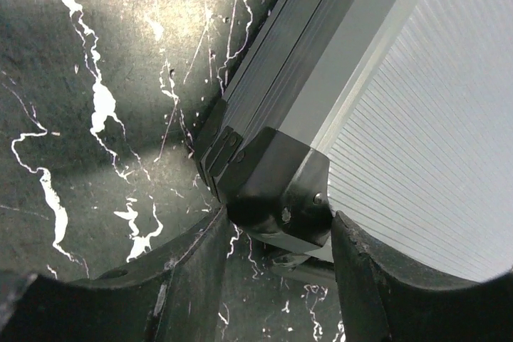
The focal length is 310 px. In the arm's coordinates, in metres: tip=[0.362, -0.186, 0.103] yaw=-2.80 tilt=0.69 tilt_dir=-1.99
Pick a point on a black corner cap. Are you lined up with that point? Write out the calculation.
Black corner cap: at (279, 192)
Going straight down, the gripper lands at: (278, 210)
Error right in the image ≈ -0.006 m
Error up in the image ≈ 0.016 m
Image right, in the arm's axes = (cos(yaw), sin(yaw)) = (cos(-2.80), sin(-2.80)) = (-0.942, -0.335)
Image up, in the arm's axes = (-sin(yaw), cos(yaw)) = (0.335, -0.942)
Move = error right × image right + error up × image up = -0.006 × (-0.942, -0.335) + 0.016 × (0.335, -0.942) = (0.011, -0.013) m
Target = tip + move = (0.362, -0.186) + (0.011, -0.013) = (0.373, -0.199) m
Distance to move = √(0.011² + (-0.013)²) = 0.017 m
Lined up (within 0.02 m)? 0.017 < 0.02, so yes
